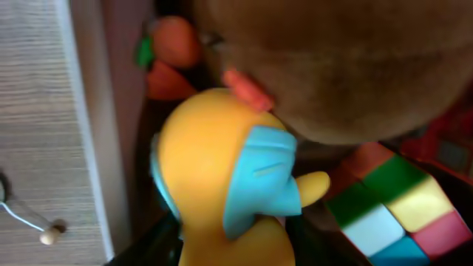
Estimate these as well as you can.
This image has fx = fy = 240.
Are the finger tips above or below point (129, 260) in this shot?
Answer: above
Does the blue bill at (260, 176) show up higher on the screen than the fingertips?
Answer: yes
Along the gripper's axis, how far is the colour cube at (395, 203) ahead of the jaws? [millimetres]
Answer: 18
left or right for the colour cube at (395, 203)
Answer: right
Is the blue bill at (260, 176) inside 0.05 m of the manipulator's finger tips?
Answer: yes
